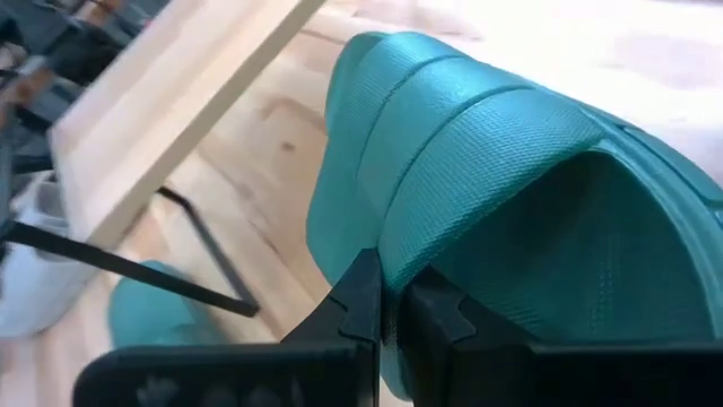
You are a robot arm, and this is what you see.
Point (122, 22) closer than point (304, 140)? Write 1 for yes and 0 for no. 0
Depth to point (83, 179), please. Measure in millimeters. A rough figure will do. Roughly 242 mm.
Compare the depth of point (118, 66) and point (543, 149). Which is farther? Point (118, 66) is further.
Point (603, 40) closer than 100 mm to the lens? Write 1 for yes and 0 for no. 0
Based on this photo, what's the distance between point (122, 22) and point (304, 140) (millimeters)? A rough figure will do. Around 1441 mm, point to point.
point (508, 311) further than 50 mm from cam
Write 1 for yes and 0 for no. 1
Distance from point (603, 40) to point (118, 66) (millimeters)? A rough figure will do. Roughly 401 mm in a straight line.
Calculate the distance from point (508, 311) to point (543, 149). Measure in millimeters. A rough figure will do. Close to 63 mm.
